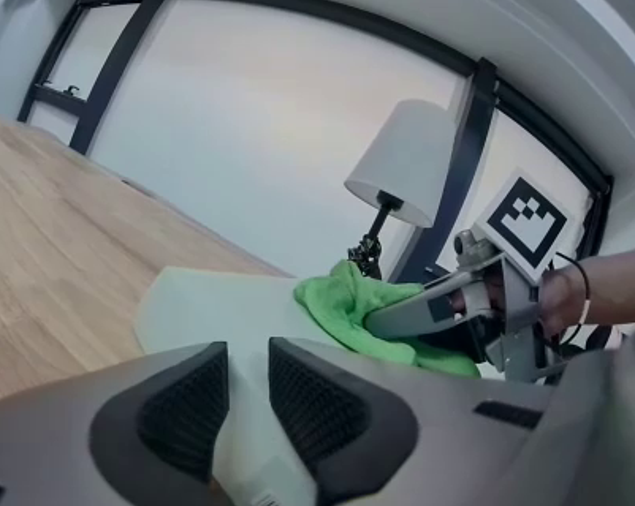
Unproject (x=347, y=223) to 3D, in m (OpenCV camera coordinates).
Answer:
(0.112, -0.106, 0.898)

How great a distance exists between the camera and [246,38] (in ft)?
2.561

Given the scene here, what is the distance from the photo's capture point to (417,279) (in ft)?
2.823

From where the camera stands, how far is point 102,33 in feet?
2.278

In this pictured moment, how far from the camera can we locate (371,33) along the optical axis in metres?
0.804

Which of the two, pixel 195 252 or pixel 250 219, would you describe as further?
pixel 250 219

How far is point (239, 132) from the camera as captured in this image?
83.7cm

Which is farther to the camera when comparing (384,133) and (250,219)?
(250,219)

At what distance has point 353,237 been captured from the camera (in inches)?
35.64

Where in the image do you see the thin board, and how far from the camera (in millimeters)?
(214, 298), 144 millimeters

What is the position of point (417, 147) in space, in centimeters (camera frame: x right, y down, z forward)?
(15.2, -14.9, 33.7)

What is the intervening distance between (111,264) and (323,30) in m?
1.168

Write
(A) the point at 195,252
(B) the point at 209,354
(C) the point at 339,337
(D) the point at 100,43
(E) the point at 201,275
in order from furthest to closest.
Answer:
(D) the point at 100,43 → (A) the point at 195,252 → (C) the point at 339,337 → (E) the point at 201,275 → (B) the point at 209,354

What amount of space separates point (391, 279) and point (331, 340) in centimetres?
75.5

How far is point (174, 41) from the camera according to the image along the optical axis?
758mm

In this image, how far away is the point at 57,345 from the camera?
0.082m

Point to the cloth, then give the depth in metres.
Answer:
(350,296), 0.230 metres

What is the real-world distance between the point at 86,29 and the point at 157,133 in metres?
1.213

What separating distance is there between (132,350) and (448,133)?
1.551 ft
